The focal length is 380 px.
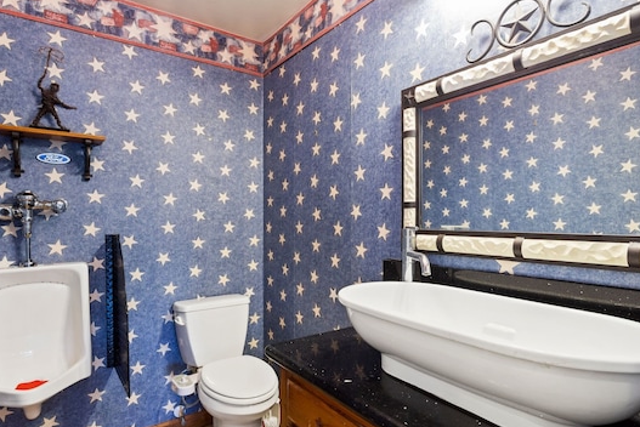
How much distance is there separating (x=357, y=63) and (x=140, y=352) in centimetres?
187

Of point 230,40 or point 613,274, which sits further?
point 230,40

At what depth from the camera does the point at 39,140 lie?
74.4 inches

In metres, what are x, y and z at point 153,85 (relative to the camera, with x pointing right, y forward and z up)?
(-0.90, 2.16, 0.70)

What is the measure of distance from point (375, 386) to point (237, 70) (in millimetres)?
2107

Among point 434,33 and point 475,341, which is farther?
point 434,33

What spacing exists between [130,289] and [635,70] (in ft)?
7.41

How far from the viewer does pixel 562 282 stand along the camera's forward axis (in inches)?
37.8

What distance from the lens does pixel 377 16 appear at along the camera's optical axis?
163 cm

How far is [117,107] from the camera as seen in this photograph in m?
2.06

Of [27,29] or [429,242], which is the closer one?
[429,242]

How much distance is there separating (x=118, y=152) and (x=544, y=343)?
6.85 ft

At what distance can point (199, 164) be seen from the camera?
2285 mm

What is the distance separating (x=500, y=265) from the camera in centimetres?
113

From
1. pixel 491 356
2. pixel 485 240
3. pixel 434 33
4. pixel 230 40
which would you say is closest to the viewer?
pixel 491 356

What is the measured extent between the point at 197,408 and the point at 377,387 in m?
1.77

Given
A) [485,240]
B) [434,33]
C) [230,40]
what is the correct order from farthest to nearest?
[230,40] → [434,33] → [485,240]

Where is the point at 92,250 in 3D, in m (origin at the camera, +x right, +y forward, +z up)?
(-1.15, 1.98, -0.19)

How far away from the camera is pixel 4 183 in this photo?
181 cm

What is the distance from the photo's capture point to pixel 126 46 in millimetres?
2090

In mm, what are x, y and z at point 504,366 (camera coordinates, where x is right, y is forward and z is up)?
(320, 623, -266)

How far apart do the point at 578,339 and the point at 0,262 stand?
2.26m

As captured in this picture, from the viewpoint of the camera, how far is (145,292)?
2.10 metres
